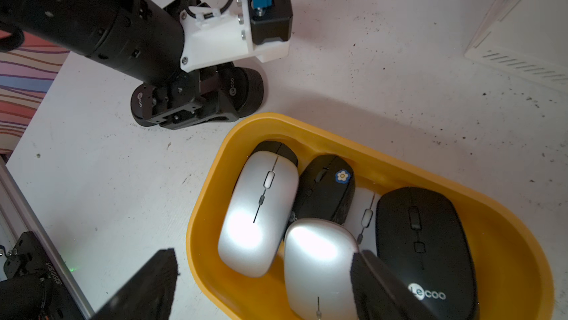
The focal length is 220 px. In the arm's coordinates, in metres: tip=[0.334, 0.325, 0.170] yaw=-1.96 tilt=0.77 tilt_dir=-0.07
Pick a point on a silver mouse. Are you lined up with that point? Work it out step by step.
Silver mouse: pixel (319, 268)
Going straight down, the gripper lands at: (303, 233)
Gap right in the image ≈ 0.011 m
Gap up in the image ≈ -0.022 m
Image right, in the arm's axes = (cos(yaw), sin(yaw)) = (cos(-1.96), sin(-1.96)) = (-0.379, -0.925)
Image up, in the arm's axes = (-sin(yaw), cos(yaw)) = (0.925, -0.379)
Move = gap right × image right + gap up × image up = 0.011 × (-0.379, -0.925) + (-0.022) × (0.925, -0.379) = (-0.025, -0.002) m
New position = tip + move = (0.334, 0.325) + (-0.025, -0.002) = (0.309, 0.323) m
Length of the move = √((-0.025)² + (-0.002)²) = 0.025 m
Lined up (within 0.02 m)? 0.025 ≥ 0.02, so no
